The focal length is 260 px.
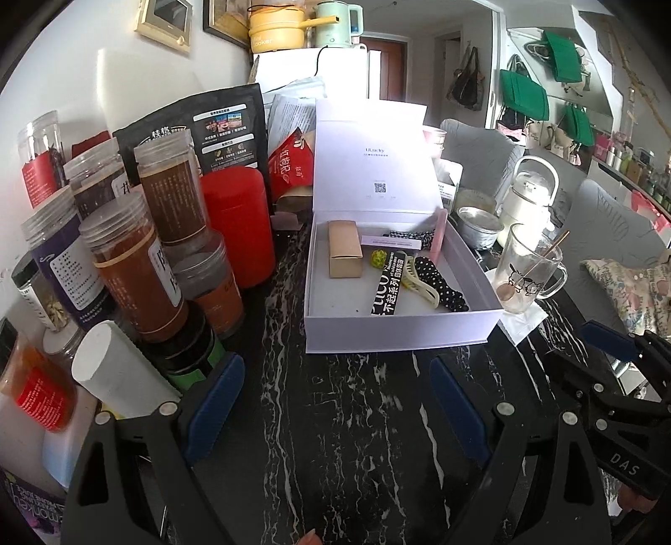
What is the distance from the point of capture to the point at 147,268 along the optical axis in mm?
150

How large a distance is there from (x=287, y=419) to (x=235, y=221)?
0.722 ft

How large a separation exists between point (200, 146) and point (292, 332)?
29.1 cm

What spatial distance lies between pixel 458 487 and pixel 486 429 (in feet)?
0.59

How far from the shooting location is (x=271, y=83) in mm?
758

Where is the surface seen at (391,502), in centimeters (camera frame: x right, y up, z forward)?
(4.9, -18.4, 15.5)

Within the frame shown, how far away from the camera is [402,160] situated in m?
0.42

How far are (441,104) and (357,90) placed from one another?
2169mm

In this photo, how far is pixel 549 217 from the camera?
0.34 meters

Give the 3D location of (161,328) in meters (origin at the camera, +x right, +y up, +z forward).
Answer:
(-0.144, -0.038, 0.177)

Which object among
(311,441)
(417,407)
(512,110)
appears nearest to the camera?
(311,441)

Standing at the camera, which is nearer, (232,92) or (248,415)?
(248,415)

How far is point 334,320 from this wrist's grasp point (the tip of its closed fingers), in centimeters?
10.7

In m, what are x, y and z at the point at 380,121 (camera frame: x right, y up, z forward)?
(0.094, 0.330, 0.444)

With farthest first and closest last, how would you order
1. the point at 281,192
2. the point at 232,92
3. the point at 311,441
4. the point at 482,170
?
the point at 482,170, the point at 281,192, the point at 232,92, the point at 311,441

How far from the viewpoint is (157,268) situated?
15.9 centimetres

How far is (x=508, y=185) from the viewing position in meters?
0.55

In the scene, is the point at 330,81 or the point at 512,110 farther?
the point at 512,110

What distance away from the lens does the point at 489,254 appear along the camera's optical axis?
0.42 metres

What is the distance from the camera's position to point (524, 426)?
0.05 m

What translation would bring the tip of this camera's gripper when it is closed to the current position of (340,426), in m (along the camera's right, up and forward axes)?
(0.006, -0.097, 0.081)

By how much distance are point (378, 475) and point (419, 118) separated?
1.914ft

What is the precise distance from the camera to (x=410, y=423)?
8.32 inches

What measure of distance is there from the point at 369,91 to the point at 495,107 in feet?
4.15

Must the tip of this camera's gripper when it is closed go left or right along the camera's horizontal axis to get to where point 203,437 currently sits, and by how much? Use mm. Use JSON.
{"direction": "left", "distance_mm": 44}

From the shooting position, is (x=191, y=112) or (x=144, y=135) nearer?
(x=144, y=135)

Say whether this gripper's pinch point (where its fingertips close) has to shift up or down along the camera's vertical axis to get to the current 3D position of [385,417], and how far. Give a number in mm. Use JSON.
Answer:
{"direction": "down", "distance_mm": 92}
